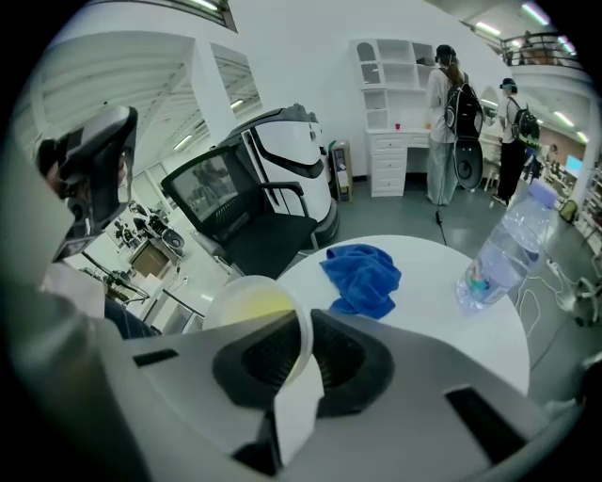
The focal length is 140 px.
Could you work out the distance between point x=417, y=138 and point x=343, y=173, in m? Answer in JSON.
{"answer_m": 0.87}

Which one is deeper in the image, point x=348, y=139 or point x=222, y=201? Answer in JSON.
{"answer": "point x=348, y=139"}

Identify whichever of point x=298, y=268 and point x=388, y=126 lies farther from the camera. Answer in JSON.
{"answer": "point x=388, y=126"}

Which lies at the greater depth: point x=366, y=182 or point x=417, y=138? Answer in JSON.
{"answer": "point x=366, y=182"}

